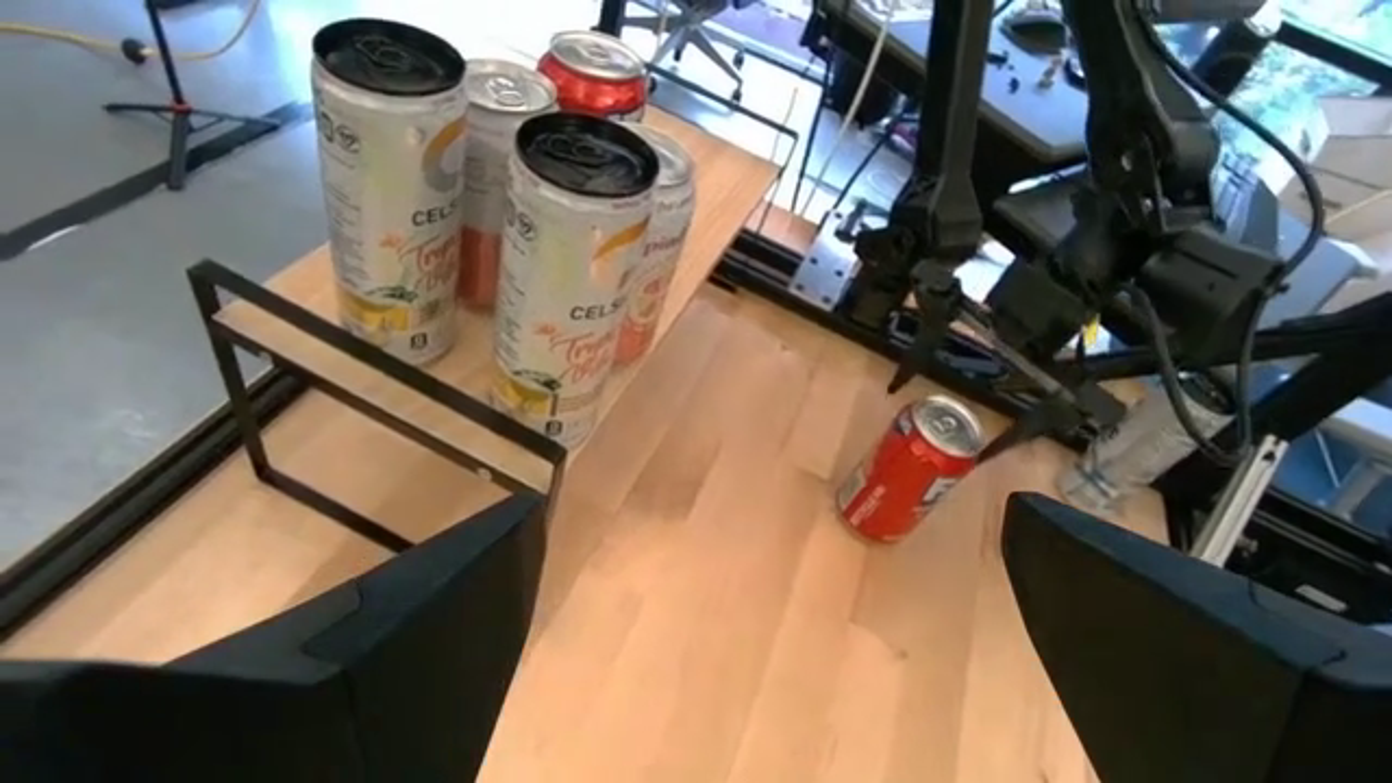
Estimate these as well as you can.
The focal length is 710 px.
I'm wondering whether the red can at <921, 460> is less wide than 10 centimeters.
Yes.

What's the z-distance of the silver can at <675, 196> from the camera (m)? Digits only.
0.334

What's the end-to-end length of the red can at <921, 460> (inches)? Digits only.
5.1

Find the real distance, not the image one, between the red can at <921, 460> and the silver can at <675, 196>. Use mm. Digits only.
265

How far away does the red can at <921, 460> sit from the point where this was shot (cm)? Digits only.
48.9

